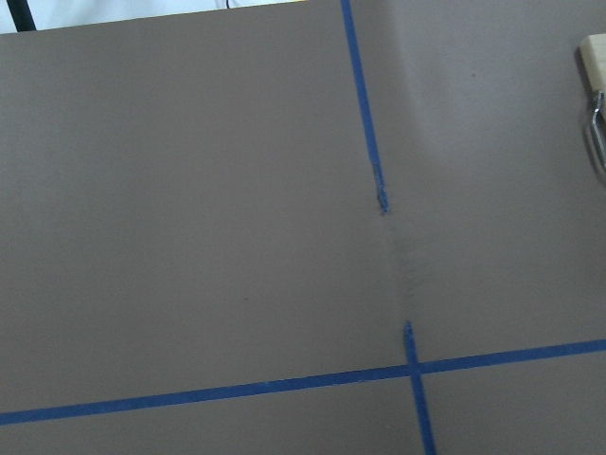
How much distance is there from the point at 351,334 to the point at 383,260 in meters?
0.076

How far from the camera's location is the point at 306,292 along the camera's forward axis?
414mm

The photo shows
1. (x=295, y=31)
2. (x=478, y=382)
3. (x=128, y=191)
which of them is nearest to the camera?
(x=478, y=382)

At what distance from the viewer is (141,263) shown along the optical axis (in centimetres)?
42.2

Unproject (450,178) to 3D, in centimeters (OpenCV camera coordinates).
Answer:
(14.6, -5.1, 43.9)

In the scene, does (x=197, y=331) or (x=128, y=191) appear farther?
(x=128, y=191)

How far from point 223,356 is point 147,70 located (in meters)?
0.310

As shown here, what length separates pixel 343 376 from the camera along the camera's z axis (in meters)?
0.396

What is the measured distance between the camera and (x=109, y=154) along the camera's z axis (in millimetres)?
450

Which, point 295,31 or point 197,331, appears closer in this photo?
point 197,331

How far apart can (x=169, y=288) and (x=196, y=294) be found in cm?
2.6

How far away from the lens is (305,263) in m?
0.420

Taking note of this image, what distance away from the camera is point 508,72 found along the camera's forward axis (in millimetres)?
467

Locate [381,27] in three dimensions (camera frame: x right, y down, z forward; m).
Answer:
(0.085, -0.221, 0.482)

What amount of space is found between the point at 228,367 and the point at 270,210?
0.151 m

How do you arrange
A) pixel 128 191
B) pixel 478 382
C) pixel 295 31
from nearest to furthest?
1. pixel 478 382
2. pixel 128 191
3. pixel 295 31

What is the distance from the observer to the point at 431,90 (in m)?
0.463

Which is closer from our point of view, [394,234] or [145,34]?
[394,234]

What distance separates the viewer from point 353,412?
1.275 ft

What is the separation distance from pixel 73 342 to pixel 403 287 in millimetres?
311

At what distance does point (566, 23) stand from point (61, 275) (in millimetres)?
589

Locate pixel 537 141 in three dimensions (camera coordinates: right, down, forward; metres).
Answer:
(0.238, -0.090, 0.447)

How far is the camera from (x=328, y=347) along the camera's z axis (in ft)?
1.319
